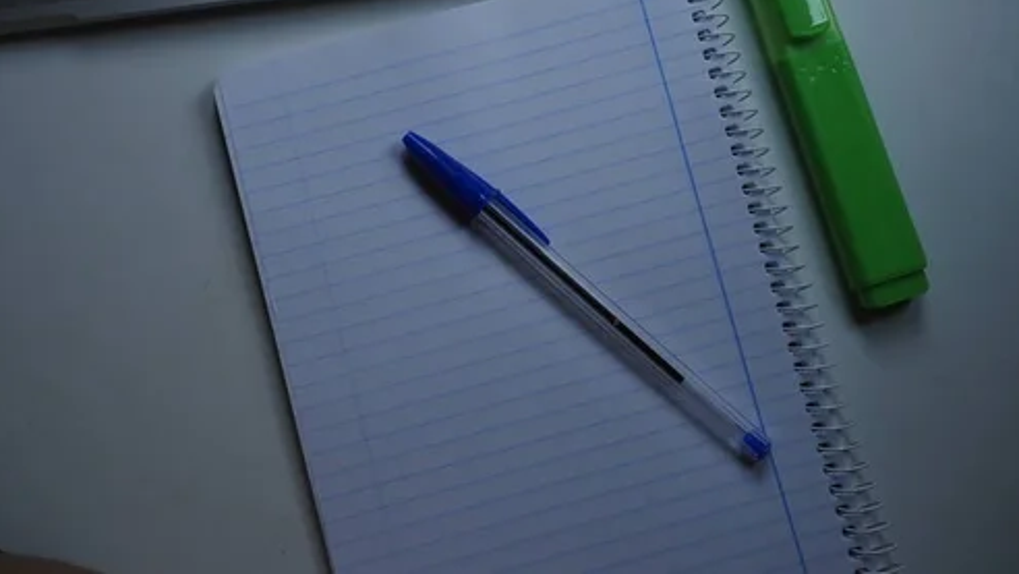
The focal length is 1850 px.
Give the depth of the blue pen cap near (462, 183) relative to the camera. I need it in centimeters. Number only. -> 56.7
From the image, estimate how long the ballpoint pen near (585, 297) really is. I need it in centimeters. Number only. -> 14.6
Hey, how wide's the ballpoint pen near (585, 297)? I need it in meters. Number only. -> 0.010
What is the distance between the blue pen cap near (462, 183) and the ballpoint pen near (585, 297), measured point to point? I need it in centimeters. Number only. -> 5.1
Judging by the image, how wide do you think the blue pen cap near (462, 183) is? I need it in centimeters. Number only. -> 1.0
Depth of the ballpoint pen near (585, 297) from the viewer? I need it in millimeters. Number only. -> 561
